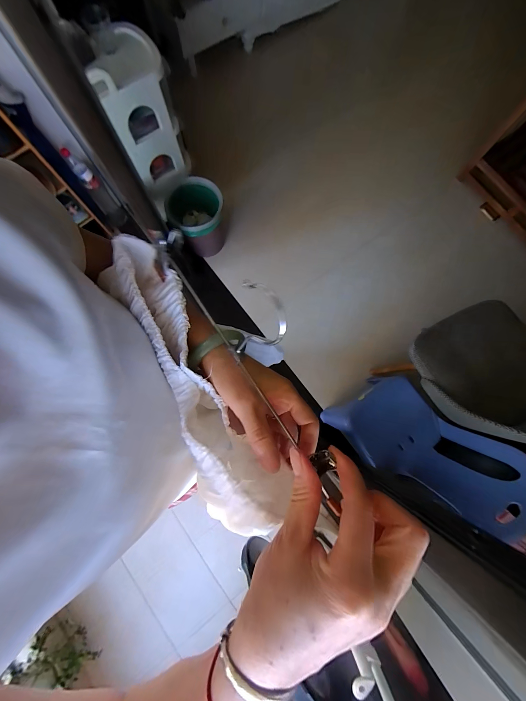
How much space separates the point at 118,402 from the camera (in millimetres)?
209

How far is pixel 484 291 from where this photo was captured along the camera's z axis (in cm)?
171.9

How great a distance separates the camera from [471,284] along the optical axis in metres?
1.759

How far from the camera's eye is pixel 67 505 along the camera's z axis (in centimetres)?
17.6

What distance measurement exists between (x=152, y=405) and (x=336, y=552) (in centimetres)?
18.9

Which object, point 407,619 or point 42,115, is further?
point 42,115

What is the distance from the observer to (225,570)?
117.5 centimetres

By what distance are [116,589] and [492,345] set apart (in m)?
1.803

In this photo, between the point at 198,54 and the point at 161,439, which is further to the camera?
the point at 198,54

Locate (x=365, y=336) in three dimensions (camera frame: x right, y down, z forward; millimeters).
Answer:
(582, -81, 1524)

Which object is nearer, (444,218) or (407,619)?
(407,619)

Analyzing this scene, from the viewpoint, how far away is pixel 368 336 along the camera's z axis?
4.969 ft

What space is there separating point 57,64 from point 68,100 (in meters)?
0.068

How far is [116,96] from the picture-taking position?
2.939ft

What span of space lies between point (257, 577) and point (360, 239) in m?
2.309

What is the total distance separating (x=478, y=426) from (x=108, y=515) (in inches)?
43.02

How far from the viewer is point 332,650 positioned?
144 millimetres

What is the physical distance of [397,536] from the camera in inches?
6.45

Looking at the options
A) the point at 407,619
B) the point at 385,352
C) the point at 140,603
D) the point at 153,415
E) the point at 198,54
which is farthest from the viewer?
the point at 198,54

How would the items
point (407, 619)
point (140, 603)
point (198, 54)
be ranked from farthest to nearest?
point (198, 54), point (140, 603), point (407, 619)

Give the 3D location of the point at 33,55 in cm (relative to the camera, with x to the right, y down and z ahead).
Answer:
(-42.1, -54.1, 49.2)

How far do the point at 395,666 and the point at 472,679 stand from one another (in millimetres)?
577

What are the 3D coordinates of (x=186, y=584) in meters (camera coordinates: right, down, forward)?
(-0.331, 1.009, 1.154)
